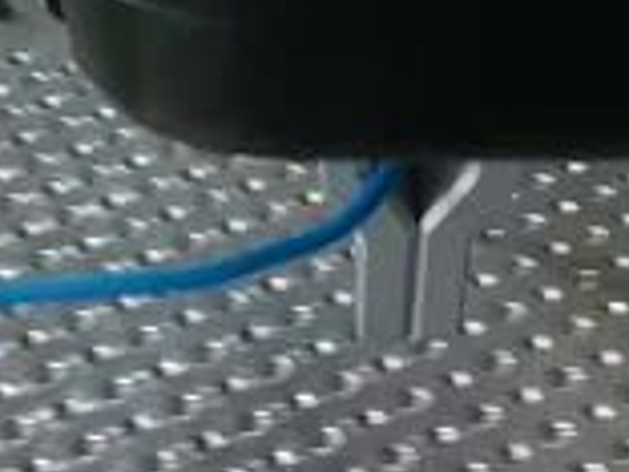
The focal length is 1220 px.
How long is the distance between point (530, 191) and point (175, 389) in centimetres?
13.9

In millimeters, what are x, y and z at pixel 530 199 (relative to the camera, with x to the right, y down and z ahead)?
(70, -12, 400)

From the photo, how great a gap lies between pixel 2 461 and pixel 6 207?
10.0 cm

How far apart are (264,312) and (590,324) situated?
97 mm

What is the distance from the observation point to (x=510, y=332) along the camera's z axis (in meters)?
0.358

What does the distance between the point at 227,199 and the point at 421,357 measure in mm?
86

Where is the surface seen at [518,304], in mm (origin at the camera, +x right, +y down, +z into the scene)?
(61, 21, 366)

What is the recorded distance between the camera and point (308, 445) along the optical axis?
0.327m

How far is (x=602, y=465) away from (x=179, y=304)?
12.8 centimetres

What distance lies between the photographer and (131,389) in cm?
34.0

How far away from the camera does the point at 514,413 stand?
1.106 ft

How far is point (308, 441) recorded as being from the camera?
328mm

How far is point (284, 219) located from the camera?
0.388 m

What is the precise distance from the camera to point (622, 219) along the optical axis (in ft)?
1.297

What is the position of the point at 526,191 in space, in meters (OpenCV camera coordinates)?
(0.070, -0.015, 0.402)

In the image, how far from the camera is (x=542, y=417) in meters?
0.336

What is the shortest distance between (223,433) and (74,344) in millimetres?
53

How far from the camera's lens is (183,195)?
0.394 metres
